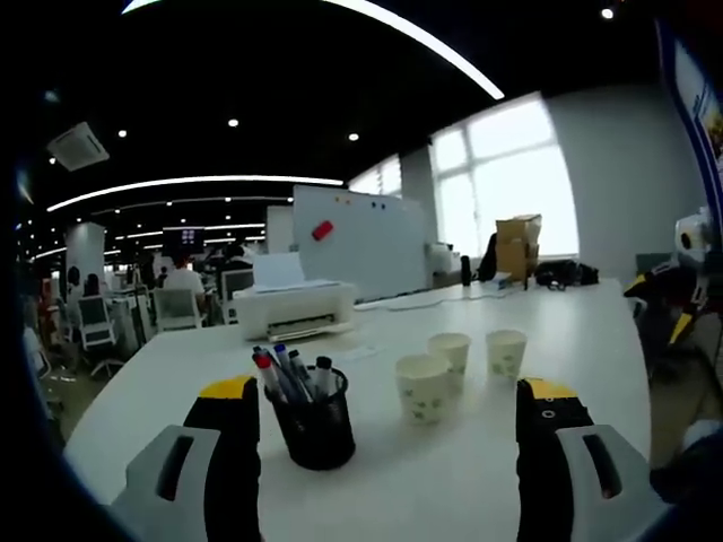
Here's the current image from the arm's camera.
Q1. Tell me how far it is between point <573, 333> and point <282, 241>. Use metres.
A1. 5.77

Q2. Give the depth of point <376, 339> relative to the camera. Use metres.
A2. 0.65

Q3. Which of these two is further from the camera: point <282, 241>, point <540, 269>?
A3. point <282, 241>

Q4. Need the closer of point <503, 223> and point <573, 333> to the camera.
A4. point <573, 333>

Q5. Which would the camera see as farther away: point <433, 209> or point <219, 358>?
A5. point <433, 209>

Q6. Compute the norm of the vector from point <376, 339> to point <219, 358>. Use metres.
A6. 0.45

Q7. Work out how far point <433, 209> is from point <540, 269>. Use metres.
A7. 1.99

